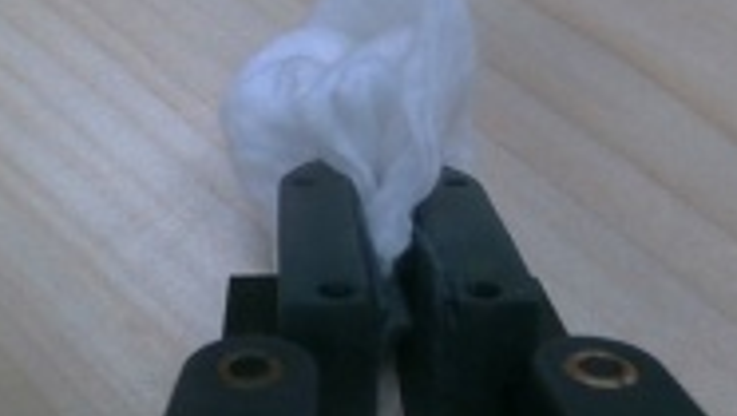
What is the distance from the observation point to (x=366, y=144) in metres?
0.099

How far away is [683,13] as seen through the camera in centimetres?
14.7

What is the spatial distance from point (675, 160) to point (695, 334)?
27 millimetres

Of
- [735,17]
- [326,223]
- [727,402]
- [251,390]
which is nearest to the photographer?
[251,390]

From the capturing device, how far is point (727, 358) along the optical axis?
0.123 metres

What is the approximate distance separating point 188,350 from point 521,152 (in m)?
0.059

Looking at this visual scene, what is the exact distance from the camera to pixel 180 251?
0.128 meters

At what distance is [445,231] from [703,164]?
0.065 metres

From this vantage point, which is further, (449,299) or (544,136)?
(544,136)

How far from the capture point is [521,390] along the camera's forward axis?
7.5 cm

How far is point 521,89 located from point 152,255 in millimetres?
64

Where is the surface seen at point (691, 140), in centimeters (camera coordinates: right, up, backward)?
(4.9, 1.1, -13.7)

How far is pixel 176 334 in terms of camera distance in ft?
0.403

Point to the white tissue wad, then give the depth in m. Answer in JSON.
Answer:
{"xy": [358, 101], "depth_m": 0.099}

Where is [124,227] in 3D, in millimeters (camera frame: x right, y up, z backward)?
(-38, -3, -130)

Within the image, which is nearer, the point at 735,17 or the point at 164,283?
the point at 164,283

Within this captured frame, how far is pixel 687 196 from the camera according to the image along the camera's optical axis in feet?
0.436

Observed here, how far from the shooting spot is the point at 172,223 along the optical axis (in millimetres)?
130
